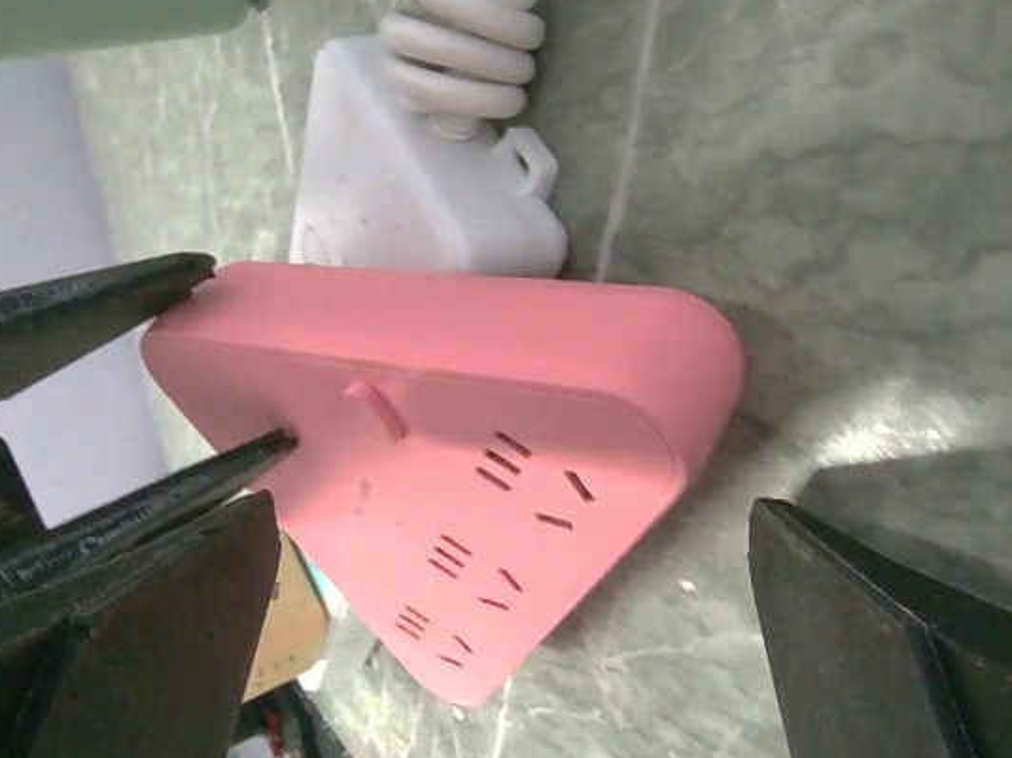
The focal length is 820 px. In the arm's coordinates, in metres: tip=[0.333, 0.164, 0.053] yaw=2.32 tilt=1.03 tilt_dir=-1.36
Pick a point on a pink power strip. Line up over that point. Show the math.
Pink power strip: at (506, 407)
Where the gripper would land: (537, 507)
Offset right in the picture ≈ 0.002 m
Offset up in the picture ≈ 0.023 m
Picture right, in the arm's axes = (cos(yaw), sin(yaw)) = (cos(2.32), sin(2.32)) = (-0.681, 0.732)
Picture up, in the arm's axes = (-sin(yaw), cos(yaw)) = (-0.732, -0.681)
Move = offset right × picture right + offset up × picture up = 0.002 × (-0.681, 0.732) + 0.023 × (-0.732, -0.681) = (-0.018, -0.014) m
Goal = tip + move = (0.333, 0.164) + (-0.018, -0.014) = (0.315, 0.150) m
Length of the move = √((-0.018)² + (-0.014)²) = 0.023 m
Lined up before moving (within 0.02 m)? 0.023 ≥ 0.02, so no
